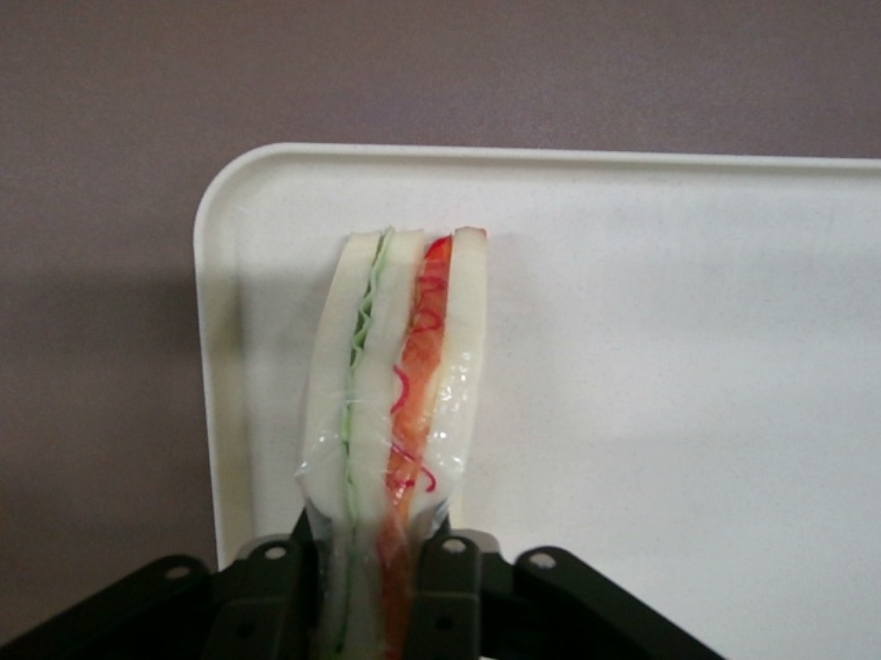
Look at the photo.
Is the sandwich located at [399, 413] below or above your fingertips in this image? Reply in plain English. In the image, the sandwich located at [399, 413] is above the fingertips.
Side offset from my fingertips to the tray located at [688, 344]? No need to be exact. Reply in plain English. Around 11cm to the right.
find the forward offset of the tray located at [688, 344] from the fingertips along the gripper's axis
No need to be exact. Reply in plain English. Around 5cm forward.
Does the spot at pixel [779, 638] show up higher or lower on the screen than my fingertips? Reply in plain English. In the image, the spot at pixel [779, 638] appears lower than the fingertips.
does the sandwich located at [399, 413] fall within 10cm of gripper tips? Yes
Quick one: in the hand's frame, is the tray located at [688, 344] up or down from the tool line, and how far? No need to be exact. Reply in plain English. Target offset 4cm up.
